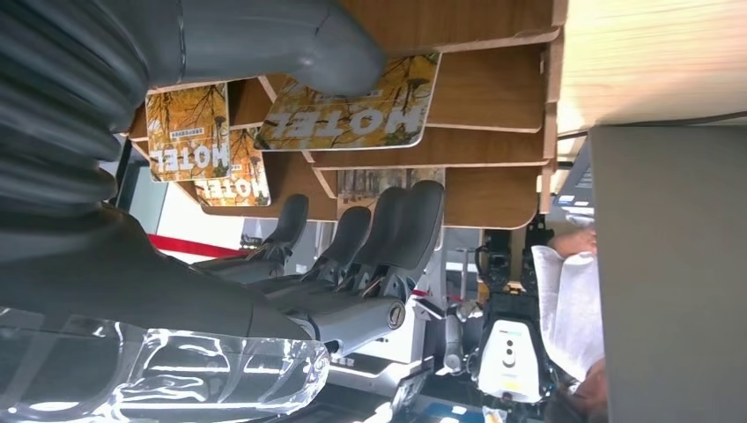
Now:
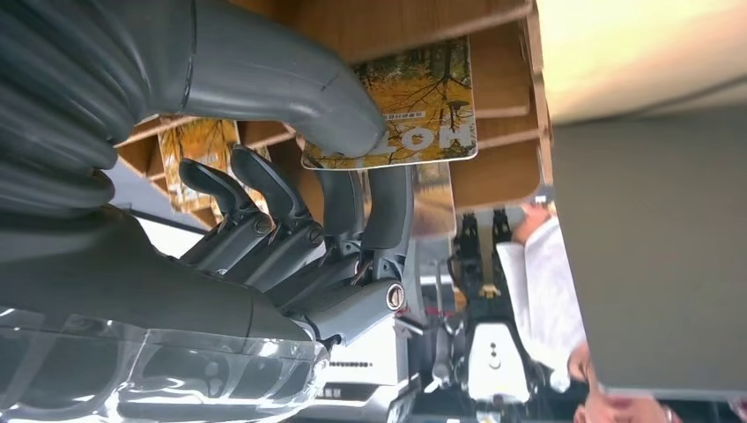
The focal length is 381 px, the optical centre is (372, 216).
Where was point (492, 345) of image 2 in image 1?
[509, 342]
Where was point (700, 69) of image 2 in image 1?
out of view
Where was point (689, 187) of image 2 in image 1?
out of view
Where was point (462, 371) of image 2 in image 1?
[474, 363]
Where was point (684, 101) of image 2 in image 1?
out of view
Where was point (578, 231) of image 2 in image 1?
[614, 252]
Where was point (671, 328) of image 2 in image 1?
[711, 384]
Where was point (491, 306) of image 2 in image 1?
[515, 303]
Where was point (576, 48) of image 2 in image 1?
[647, 36]
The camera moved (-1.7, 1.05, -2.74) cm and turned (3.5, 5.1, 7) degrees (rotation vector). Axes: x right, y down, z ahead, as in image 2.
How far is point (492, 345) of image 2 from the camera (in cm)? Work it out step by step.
Match in image 1: (509, 342)
Lens distortion: small
Corrected for the turn = (509, 342) rotated by (-3.5, -5.1, -7) degrees = (490, 349)
Disparity in y = 349 - 345 = 4 px, too small to triangulate
Estimated depth ≈ 185.6 cm
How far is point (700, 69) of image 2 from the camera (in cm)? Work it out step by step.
Match in image 1: out of view, so can't triangulate
Estimated depth ≈ 29.8 cm
